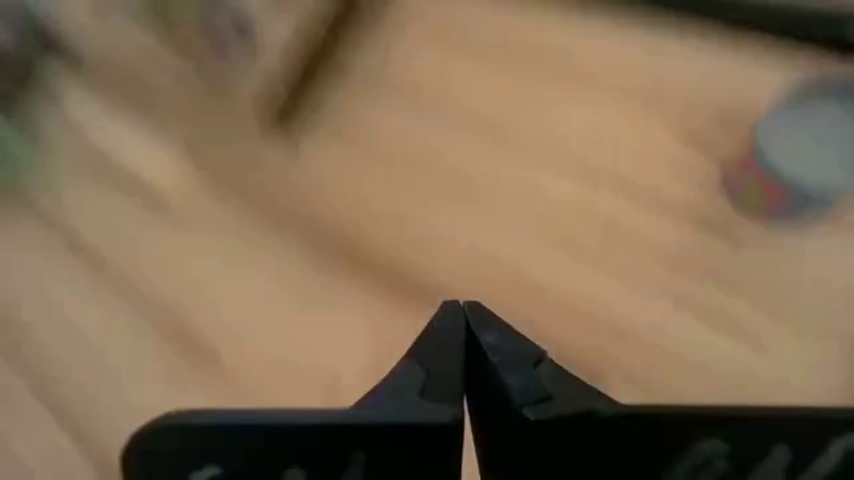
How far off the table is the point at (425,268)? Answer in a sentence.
Its height is 0.0 cm.

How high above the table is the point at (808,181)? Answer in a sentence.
Its height is 5.0 cm.

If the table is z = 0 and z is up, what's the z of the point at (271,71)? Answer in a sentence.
It's 3.9 cm up.

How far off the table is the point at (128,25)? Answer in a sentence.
Its height is 4.1 cm.

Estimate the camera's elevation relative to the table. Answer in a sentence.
The camera is at 30.0 cm.

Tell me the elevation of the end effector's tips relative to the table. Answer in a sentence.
The tips are 19.1 cm up.

